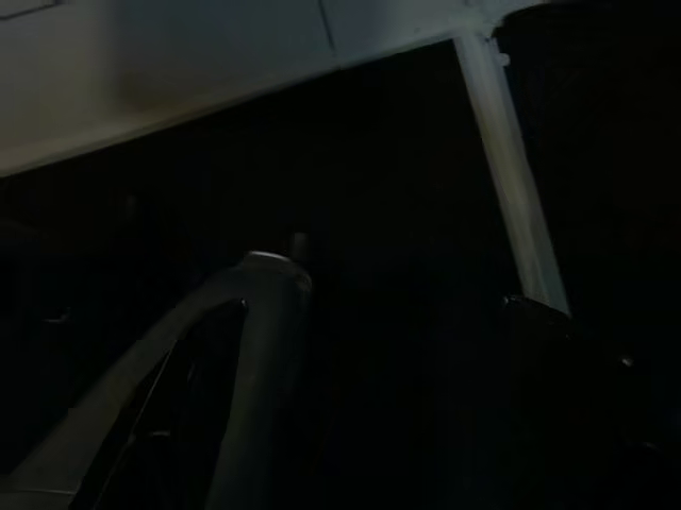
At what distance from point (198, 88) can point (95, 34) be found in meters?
0.110

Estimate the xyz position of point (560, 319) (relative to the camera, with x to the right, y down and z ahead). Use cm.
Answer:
(4.7, 1.4, 9.1)

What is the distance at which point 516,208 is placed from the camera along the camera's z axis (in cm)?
40.4

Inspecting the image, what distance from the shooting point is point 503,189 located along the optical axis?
0.404 metres

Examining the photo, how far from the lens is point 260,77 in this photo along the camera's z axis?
1.332 ft

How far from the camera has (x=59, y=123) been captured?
42.6 cm

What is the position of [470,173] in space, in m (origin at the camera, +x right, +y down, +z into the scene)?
(0.124, -0.073, 0.406)

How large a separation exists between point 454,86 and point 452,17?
0.199ft

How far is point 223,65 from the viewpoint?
40.6 centimetres

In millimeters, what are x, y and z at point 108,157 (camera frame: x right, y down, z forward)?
(-229, -94, 429)

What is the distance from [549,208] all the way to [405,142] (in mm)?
147

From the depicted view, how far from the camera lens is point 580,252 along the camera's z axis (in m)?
0.402

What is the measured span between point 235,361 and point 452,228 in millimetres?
343

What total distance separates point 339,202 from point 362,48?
0.144 meters

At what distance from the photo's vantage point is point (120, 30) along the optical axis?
40.7cm

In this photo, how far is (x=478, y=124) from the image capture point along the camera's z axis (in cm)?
40.1

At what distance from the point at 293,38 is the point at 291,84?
0.041 m

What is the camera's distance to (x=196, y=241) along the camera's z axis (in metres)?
0.426
